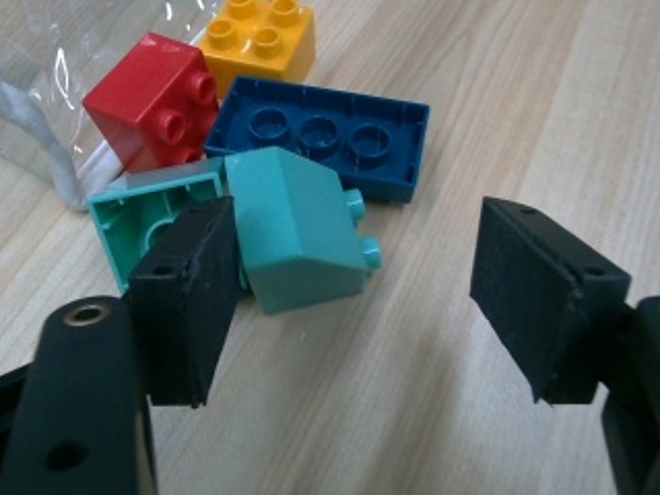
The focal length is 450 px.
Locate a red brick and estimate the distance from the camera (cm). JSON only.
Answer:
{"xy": [155, 102], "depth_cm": 12.1}

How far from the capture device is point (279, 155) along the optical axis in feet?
0.364

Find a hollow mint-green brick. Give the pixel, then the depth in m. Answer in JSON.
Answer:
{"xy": [141, 211], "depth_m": 0.108}

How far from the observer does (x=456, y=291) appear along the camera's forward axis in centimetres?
12.7

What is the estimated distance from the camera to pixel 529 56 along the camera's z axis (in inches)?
6.67

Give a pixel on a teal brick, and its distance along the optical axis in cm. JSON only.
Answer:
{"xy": [300, 234], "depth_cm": 10.3}

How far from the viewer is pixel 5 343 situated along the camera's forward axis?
0.402 feet

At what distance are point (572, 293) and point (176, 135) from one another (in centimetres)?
10.7

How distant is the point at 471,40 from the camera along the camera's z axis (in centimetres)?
17.4

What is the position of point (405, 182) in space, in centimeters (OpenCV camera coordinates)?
(2.1, -1.8, 12.7)

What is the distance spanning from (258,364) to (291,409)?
0.015m

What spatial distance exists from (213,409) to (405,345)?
0.053 m

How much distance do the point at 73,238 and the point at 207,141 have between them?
0.051 m

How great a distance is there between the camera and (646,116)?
0.510 ft

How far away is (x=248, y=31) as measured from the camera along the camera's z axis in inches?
5.87

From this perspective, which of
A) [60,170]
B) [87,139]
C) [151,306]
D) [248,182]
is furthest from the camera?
[87,139]

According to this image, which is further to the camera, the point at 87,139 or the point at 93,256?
the point at 87,139

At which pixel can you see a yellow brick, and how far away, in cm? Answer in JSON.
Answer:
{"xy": [265, 36], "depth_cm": 14.8}

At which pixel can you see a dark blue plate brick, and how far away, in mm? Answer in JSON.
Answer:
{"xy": [326, 133], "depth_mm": 143}

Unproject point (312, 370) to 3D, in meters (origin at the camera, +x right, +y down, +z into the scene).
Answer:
(-0.005, 0.032, 0.118)

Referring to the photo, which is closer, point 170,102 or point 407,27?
point 170,102

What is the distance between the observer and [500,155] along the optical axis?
149mm
